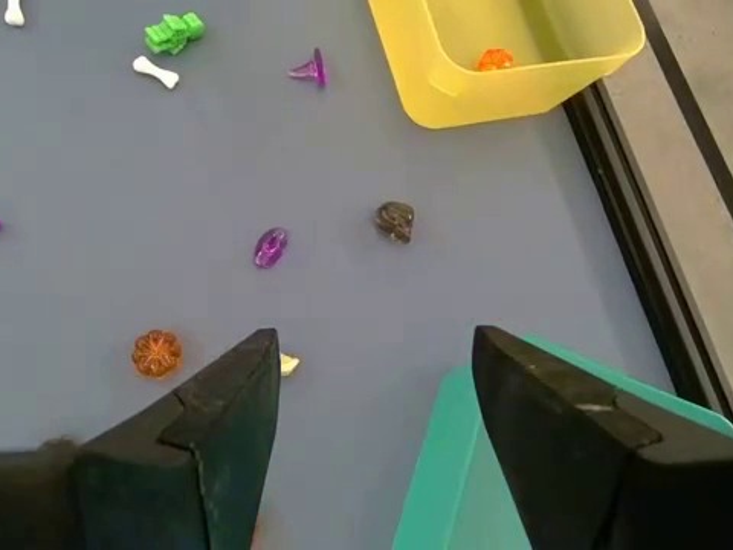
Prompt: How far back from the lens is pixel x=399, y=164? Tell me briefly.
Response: 30.2 centimeters or so.

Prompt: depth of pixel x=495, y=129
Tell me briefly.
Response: The camera is 32.7 centimeters from pixel x=495, y=129.

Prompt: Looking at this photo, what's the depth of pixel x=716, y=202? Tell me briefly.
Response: Depth: 151.1 centimeters.

